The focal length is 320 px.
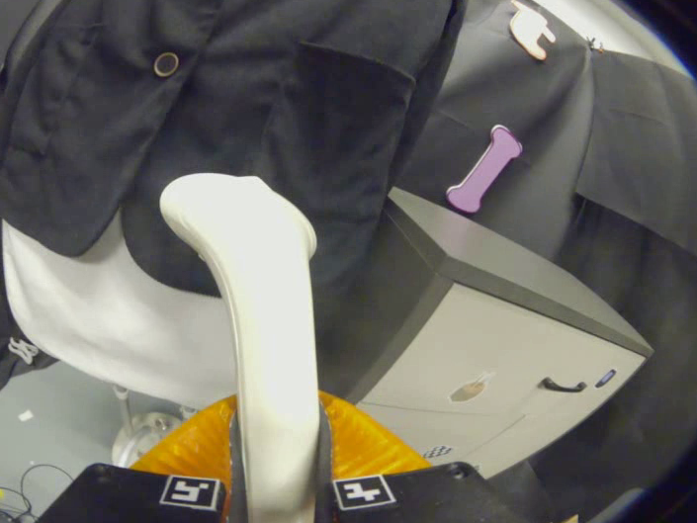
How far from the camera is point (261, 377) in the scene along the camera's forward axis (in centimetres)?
10.6

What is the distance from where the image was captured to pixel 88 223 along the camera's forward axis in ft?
0.607

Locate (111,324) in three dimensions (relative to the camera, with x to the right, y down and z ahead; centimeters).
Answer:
(-21.3, 6.5, 23.1)

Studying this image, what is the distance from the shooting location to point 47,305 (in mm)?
209

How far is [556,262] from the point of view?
2.985 feet

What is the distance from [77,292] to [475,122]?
2.914 ft

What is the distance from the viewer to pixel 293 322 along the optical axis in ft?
0.391

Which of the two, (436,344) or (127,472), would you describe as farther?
(436,344)

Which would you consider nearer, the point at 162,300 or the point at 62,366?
the point at 162,300

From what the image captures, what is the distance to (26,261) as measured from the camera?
0.189 m

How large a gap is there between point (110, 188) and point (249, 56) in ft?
0.502

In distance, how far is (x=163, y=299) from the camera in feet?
0.780

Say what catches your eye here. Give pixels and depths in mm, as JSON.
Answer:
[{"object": "grey-topped cream cabinet", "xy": [494, 342], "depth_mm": 227}, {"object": "cream-white plastic garment steamer", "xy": [262, 322], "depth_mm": 115}, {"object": "white dress form", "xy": [89, 313], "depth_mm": 223}, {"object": "dark charcoal button-front jacket", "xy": [237, 75], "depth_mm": 188}]

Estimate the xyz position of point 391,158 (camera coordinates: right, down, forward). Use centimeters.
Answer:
(3.7, -9.5, 25.0)

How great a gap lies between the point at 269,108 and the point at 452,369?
26.5 centimetres

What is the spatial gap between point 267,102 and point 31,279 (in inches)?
11.29

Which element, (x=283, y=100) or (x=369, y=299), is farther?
(x=369, y=299)

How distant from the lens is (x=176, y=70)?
0.169 meters
